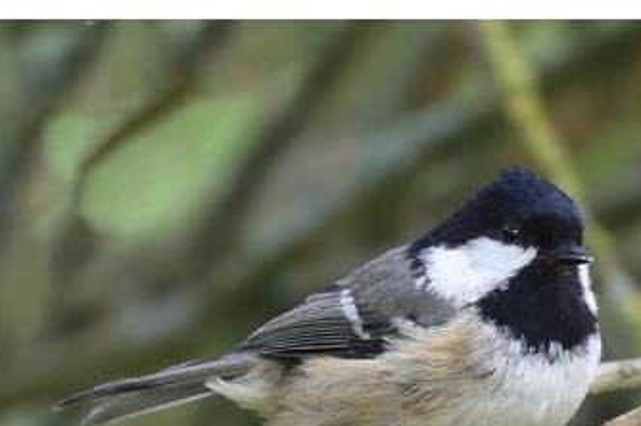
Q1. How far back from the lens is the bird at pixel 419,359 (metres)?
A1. around 0.40 metres

